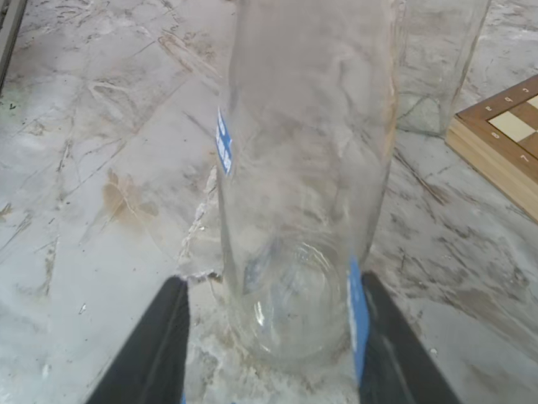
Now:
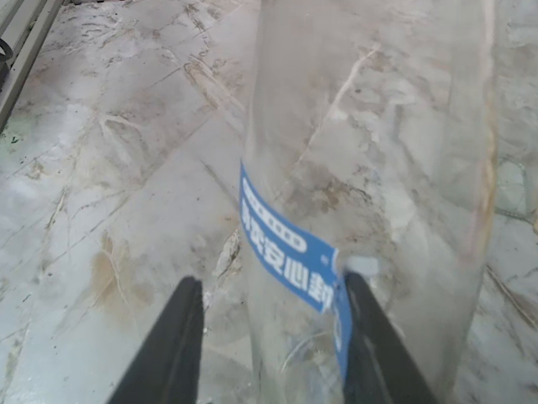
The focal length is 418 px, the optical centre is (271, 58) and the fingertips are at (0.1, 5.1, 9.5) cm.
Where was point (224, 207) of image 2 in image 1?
[208, 145]
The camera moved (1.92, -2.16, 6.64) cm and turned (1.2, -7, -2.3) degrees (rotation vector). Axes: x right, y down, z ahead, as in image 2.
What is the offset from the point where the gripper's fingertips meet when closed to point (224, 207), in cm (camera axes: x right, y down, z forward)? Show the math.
Match in image 1: (208, 145)
Lens distortion: small
Without the rotation = (208, 145) rotated by (-1.2, 7, 2.3) degrees = (256, 152)
Shift in y = 152 - 207 = -55 px
Pixels from centre = 152 - 58 = 94 px
Depth = (focal length * move down - pixels from centre * move ahead) / shift = (418 * (-2.16) - 94 * 6.64) / (-55) = (-902.88 - 624.16) / (-55) = -1527.04 / (-55) = 27.8 cm
Right of the camera: about -3.1 cm
Down from the camera: about 9.3 cm
Offset = (right, down, depth) - fingertips = (-3.1, 9.3, 27.8) - (0.1, 5.1, 9.5) = (-3.2, 4.2, 18.3) cm
Would closing now pinch that exact spot? no
